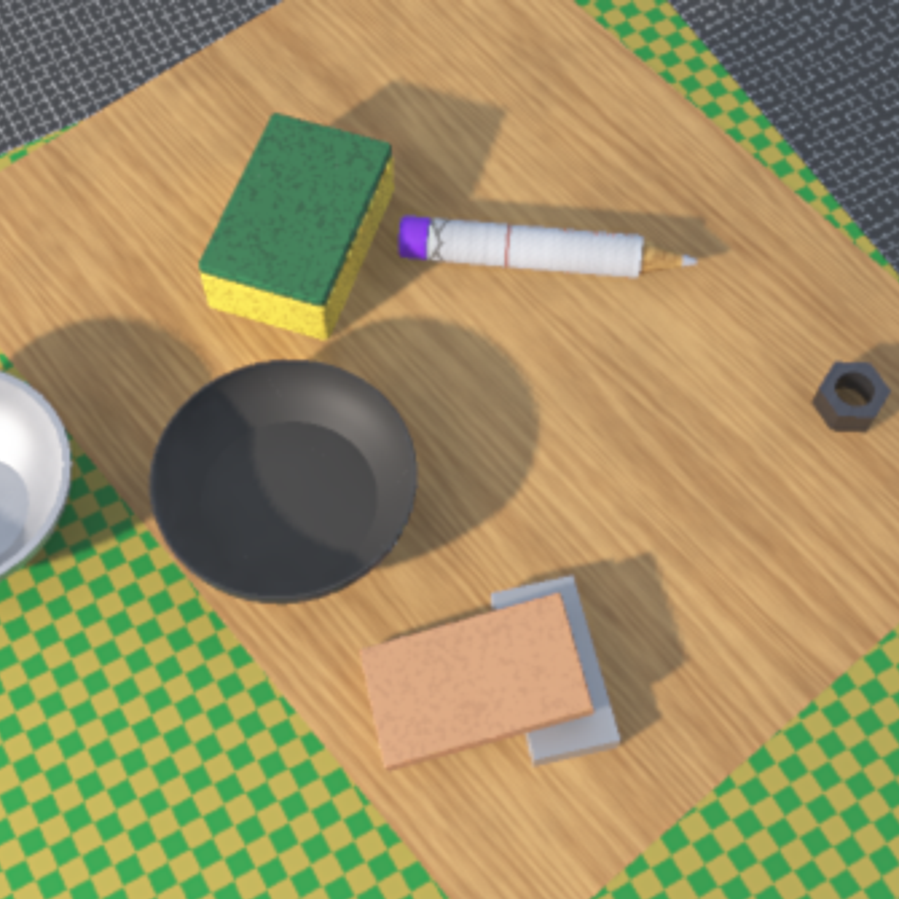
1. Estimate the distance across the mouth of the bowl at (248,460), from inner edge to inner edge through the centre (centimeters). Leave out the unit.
10
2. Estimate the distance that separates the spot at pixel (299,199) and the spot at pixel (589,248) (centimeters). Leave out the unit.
12
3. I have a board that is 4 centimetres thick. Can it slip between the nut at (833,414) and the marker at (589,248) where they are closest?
yes
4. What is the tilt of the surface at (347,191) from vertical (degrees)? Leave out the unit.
90
